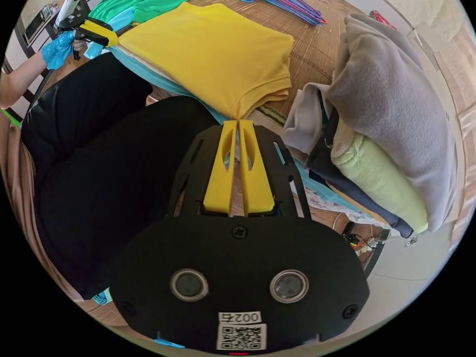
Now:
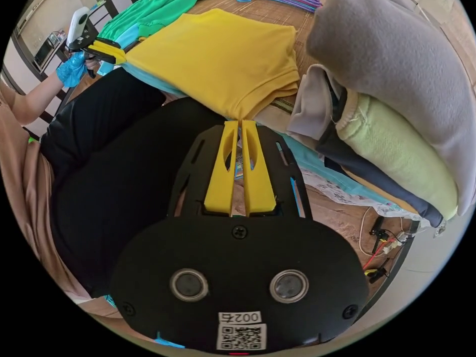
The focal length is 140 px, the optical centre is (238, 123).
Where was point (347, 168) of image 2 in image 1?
[330, 184]
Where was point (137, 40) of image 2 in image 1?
[130, 25]
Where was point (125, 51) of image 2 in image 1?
[118, 35]
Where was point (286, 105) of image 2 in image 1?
[276, 116]
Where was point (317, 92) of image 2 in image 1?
[309, 109]
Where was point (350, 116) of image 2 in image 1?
[345, 148]
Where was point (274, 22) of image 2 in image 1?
[274, 29]
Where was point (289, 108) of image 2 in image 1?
[281, 120]
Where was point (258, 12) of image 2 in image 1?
[259, 15]
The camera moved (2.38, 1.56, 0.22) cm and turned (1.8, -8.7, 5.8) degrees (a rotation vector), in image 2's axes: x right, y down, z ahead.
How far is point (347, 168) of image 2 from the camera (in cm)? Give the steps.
Same point in image 1: (330, 184)
Lens distortion: too large to triangulate
Depth: about 9.9 cm
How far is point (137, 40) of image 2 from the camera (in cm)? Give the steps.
Same point in image 1: (130, 25)
Lens distortion: too large to triangulate
Depth: about 33.0 cm
